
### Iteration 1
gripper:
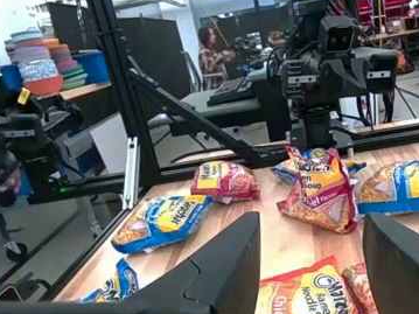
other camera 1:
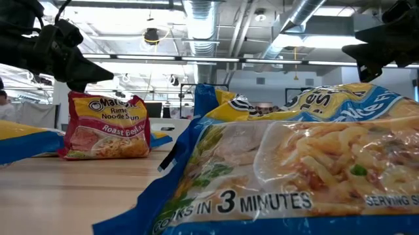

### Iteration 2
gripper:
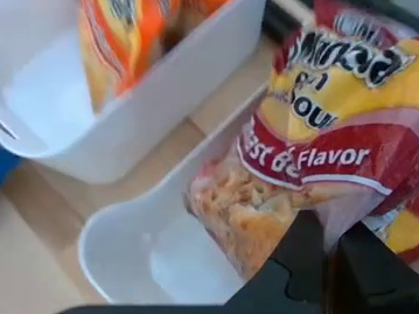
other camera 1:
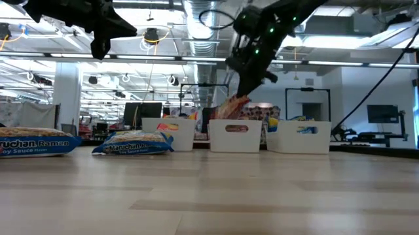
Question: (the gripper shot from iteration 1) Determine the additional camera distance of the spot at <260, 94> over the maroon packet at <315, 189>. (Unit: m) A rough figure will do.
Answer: 0.67 m

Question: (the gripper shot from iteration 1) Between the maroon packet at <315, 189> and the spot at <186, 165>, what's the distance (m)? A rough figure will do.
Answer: 0.44 m


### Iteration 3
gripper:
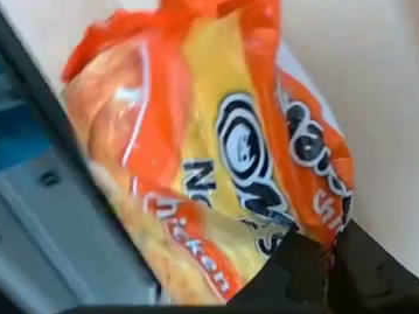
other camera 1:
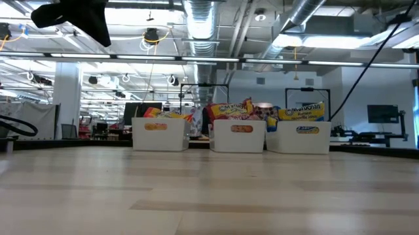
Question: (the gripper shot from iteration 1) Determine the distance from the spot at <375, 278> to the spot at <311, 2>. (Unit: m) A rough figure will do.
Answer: 0.59 m

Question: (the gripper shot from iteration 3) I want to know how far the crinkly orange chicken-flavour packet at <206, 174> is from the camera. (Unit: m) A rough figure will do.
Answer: 0.10 m

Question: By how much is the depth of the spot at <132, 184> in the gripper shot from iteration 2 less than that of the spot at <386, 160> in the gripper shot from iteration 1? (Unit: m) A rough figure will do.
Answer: 0.40 m

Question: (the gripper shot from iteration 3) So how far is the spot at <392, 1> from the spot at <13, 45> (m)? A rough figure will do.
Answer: 0.15 m

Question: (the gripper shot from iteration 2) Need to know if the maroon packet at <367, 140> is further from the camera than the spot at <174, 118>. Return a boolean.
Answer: false

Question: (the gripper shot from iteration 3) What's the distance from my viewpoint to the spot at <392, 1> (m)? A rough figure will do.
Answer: 0.09 m

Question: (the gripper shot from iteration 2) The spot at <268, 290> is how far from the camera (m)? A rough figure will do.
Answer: 0.06 m

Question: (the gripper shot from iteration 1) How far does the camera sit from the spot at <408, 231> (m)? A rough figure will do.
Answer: 0.08 m

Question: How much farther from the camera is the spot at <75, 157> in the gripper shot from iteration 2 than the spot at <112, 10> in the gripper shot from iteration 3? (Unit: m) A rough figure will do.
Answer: 0.08 m

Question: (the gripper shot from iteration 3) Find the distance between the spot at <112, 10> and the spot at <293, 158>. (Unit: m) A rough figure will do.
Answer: 0.09 m

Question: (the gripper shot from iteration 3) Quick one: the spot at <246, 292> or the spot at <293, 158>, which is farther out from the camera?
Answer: the spot at <293, 158>

